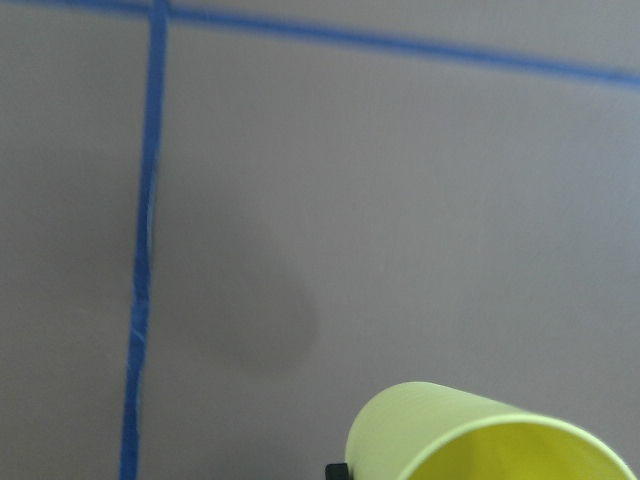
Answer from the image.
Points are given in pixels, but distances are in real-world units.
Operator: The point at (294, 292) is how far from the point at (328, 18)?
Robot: It's about 167 mm.
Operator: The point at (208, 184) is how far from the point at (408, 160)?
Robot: It's about 122 mm.
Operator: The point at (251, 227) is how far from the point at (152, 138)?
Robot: It's about 75 mm.
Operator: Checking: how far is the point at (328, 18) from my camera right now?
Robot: 283 mm.
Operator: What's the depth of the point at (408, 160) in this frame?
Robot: It's about 289 mm away.
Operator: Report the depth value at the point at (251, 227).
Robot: Somewhere near 272 mm.
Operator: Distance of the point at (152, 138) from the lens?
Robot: 265 mm or so.
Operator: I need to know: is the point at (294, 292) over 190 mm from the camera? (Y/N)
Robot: Y
